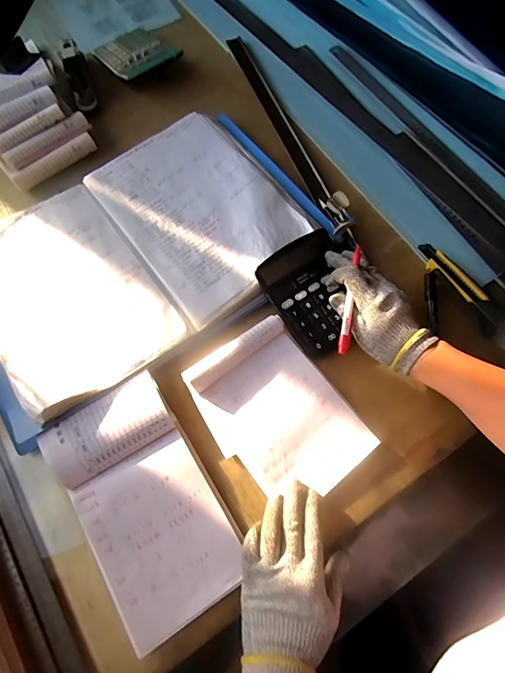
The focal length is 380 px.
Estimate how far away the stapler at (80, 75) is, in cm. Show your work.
Edges: (67, 38), (91, 113)
Real span: about 13.1 cm
Span in the image = sqrt((91 - 67)^2 + (113 - 38)^2) = 79 px
Distance = focal length * real span / span in the image = 380 * 13.1 / 79 = 63.0 cm
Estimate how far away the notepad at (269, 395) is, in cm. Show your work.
Edges: (219, 347), (334, 488)
Real span: about 21.6 cm
Span in the image = sqrt((334 - 219)^2 + (488 - 347)^2) = 182 px
Distance = focal length * real span / span in the image = 380 * 21.6 / 182 = 45.1 cm
